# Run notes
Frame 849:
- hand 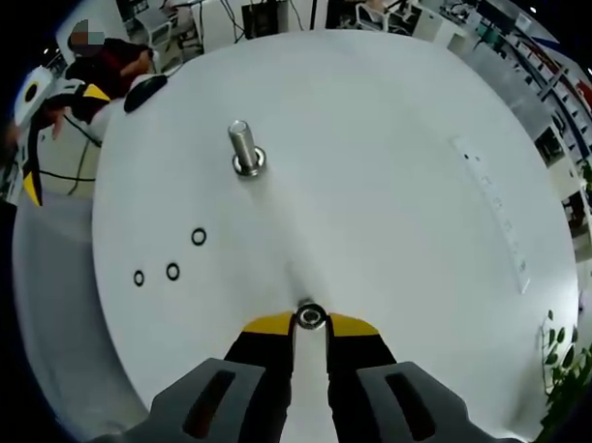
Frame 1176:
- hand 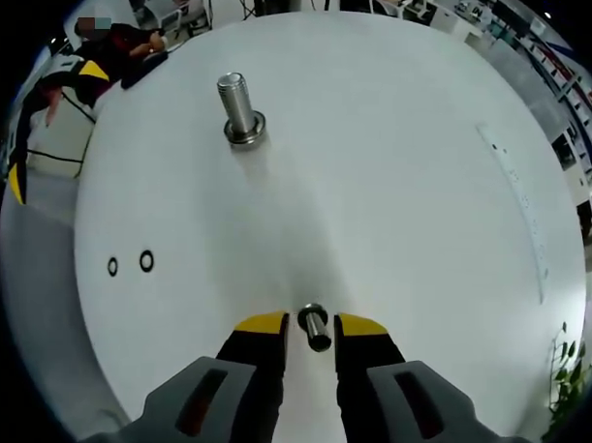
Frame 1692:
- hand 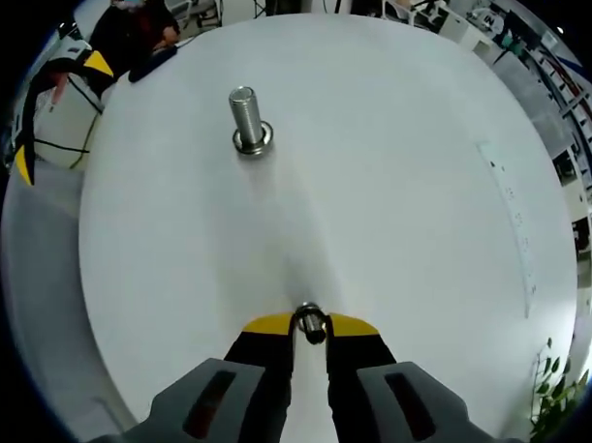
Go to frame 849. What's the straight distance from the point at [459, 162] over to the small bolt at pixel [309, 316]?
Between the point at [459, 162] and the small bolt at pixel [309, 316], the distance is 30.8 cm.
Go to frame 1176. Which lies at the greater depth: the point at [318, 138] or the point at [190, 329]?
Of the two, the point at [318, 138] and the point at [190, 329], the farther is the point at [318, 138].
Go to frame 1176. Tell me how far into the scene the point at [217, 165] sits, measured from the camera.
Seen from the camera, the point at [217, 165] lies at a depth of 16.4 cm.
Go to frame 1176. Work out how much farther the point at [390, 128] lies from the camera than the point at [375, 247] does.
With the point at [375, 247] set to zero depth, the point at [390, 128] sits at 3.2 cm.
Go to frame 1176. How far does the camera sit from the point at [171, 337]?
The point at [171, 337] sits 12.4 cm from the camera.
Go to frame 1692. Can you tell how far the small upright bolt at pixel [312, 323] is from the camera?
The camera sees the small upright bolt at pixel [312, 323] at a depth of 11.8 cm.
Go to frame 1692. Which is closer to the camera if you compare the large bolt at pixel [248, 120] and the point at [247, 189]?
Comparing the large bolt at pixel [248, 120] with the point at [247, 189], the nearer to the camera is the large bolt at pixel [248, 120].
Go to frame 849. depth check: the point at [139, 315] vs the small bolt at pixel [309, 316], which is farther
Seen from the camera, of the point at [139, 315] and the small bolt at pixel [309, 316] the further one is the point at [139, 315].
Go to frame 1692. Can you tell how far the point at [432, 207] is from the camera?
The camera sees the point at [432, 207] at a depth of 17.1 cm.
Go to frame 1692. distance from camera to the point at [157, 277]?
The depth of the point at [157, 277] is 15.0 cm.
